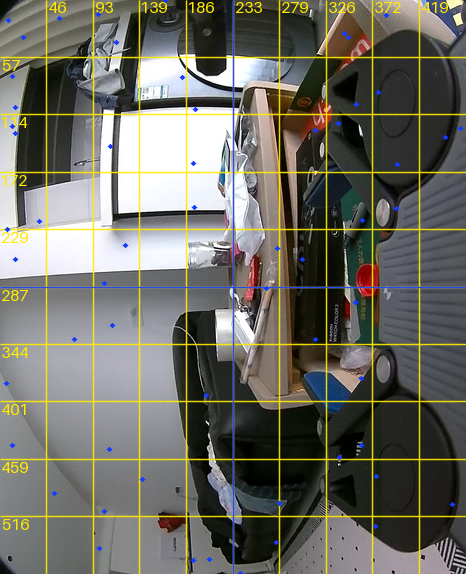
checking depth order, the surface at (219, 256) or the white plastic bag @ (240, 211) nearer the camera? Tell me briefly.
The white plastic bag @ (240, 211) is closer.
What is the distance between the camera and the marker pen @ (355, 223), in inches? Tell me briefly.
It's roughly 9.3 inches from the lens.
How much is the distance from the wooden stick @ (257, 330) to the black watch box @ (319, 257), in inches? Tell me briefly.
Looks like 4.3 inches.
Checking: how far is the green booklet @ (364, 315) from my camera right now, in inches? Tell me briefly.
I'd say 9.3 inches.
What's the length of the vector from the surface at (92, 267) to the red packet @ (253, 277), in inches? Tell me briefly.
I get 43.3 inches.
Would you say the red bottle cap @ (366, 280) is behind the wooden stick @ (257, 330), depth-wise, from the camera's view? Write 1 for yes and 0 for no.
0
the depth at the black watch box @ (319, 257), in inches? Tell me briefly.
10.9 inches, roughly.
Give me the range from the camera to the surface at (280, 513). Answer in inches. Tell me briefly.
It's roughly 40.8 inches from the lens.
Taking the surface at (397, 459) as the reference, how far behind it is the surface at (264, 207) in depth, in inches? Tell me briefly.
My estimate is 9.8 inches.
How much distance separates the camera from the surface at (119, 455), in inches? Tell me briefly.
Somewhere near 85.8 inches.
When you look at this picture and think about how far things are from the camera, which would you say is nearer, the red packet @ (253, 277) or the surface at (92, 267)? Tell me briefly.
The nearer one is the red packet @ (253, 277).
